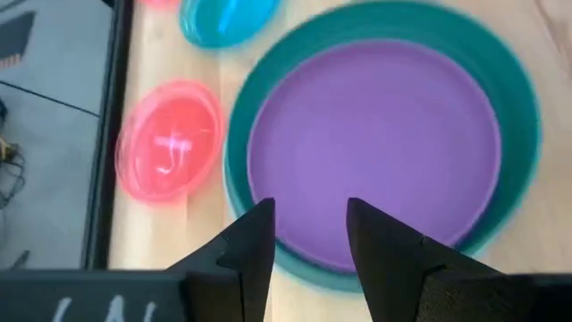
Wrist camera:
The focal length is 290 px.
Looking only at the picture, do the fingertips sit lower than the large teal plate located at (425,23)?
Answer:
Yes
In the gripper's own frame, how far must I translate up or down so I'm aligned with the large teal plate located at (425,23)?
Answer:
0.086 m up
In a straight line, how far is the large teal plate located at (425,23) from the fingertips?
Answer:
0.235 m
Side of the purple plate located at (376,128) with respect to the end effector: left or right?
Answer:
Right
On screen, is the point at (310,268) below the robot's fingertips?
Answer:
Yes
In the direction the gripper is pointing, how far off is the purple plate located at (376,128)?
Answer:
0.160 m
